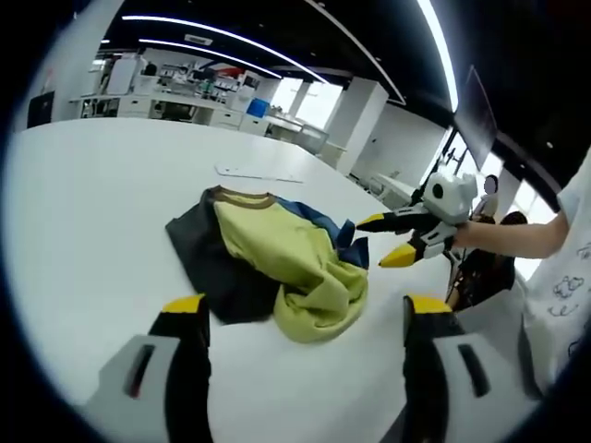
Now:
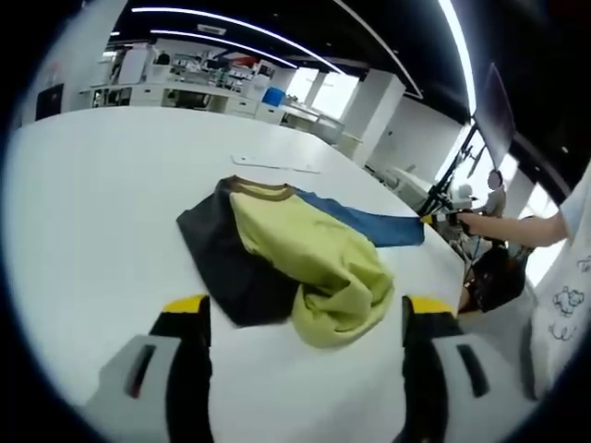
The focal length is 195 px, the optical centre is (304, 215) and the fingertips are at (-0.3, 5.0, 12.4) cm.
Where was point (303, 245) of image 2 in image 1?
[283, 248]
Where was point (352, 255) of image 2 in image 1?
[330, 256]
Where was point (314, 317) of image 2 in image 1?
[295, 314]
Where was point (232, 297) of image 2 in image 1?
[217, 297]
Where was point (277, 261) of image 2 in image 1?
[259, 264]
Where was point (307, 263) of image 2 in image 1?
[288, 265]
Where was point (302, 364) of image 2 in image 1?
[289, 360]
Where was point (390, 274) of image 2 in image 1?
[364, 272]
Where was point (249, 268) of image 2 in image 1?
[233, 270]
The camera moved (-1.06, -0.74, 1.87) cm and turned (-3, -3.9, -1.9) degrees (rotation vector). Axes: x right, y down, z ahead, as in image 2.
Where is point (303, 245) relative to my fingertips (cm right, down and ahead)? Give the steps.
In image 1: (283, 248)
Lens distortion: too large to triangulate
Estimated depth ≈ 20.5 cm
Right of the camera = (x - centre x) * depth / focal length = (303 - 304) * 20.5 / 195 = -0.1 cm
Down from the camera = (y - centre y) * depth / focal length = (245 - 215) * 20.5 / 195 = 3.2 cm
Offset = (right, down, depth) - fingertips = (-0.1, 3.2, 20.5) - (-0.3, 5.0, 12.4) = (0.2, -1.8, 8.1) cm
Is that point where the fingertips would close? no
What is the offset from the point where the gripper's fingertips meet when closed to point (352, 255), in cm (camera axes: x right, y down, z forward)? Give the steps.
In image 1: (330, 256)
Lens distortion: too large to triangulate
Estimated depth ≈ 25.3 cm
Right of the camera ≈ 6.5 cm
Down from the camera ≈ 5.4 cm
Offset = (right, down, depth) - fingertips = (6.5, 5.4, 25.3) - (-0.3, 5.0, 12.4) = (6.8, 0.4, 12.9) cm
Is that point where the fingertips would close? no
